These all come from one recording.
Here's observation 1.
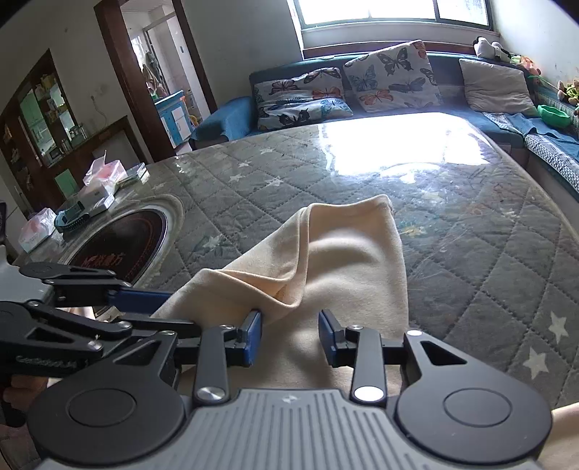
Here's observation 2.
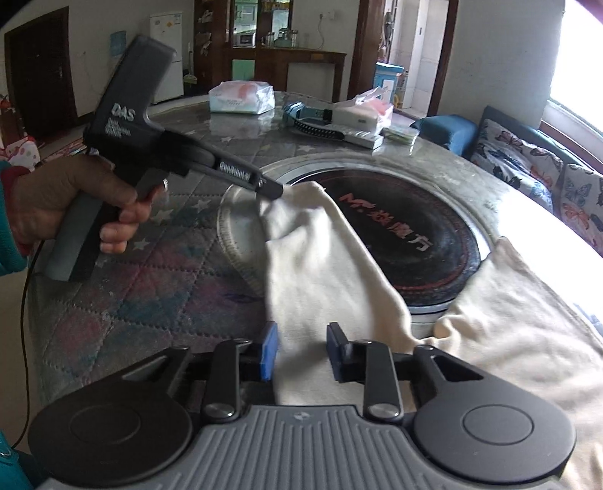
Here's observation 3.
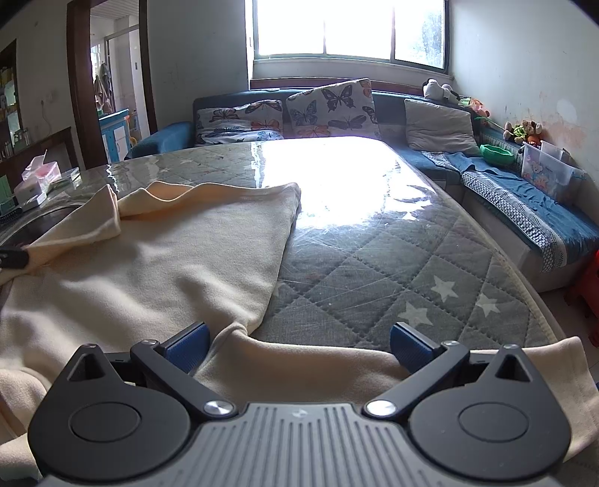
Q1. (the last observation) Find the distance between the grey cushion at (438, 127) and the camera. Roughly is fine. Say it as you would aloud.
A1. One hundred seventy-four centimetres

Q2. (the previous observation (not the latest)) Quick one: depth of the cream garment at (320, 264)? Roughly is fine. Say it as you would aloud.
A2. Twenty-two centimetres

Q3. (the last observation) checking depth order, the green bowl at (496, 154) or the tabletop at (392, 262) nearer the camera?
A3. The tabletop

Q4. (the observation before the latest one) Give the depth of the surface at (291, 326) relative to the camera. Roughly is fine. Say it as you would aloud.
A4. Seventeen centimetres

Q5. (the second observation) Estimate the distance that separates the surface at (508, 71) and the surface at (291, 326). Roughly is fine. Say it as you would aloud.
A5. Two hundred nineteen centimetres

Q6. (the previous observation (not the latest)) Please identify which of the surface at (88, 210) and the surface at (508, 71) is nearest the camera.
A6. The surface at (88, 210)

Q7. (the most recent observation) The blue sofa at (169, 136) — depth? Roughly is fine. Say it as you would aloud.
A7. One hundred thirty-four centimetres

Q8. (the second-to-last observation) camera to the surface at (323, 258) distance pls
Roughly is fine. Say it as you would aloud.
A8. Twenty-two centimetres

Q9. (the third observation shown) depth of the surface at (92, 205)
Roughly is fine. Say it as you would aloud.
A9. Twenty-three centimetres

